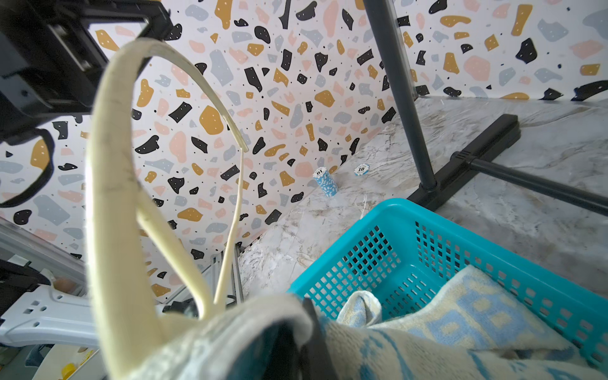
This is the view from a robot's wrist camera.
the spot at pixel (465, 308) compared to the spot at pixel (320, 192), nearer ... The spot at pixel (465, 308).
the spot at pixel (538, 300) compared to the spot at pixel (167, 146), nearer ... The spot at pixel (538, 300).
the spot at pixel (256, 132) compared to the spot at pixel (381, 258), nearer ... The spot at pixel (381, 258).
